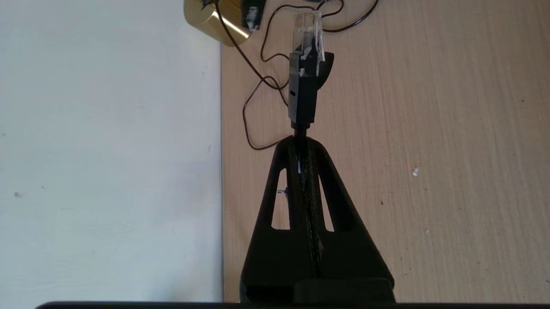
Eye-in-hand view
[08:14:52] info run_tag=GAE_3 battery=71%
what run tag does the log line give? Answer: GAE_3
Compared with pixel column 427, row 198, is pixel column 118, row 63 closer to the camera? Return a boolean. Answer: false
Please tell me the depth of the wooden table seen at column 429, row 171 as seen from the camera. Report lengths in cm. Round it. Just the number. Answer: 38
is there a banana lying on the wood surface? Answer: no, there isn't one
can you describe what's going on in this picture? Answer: a black gripper reaches up over a light wood-grain surface, with a plain pale area along the left side. near the top there's a shiny gold-coloured round object and some thin dark cable looping around. a few small specks are scattered on the wood.
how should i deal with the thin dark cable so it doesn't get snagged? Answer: move it gently, without tugging
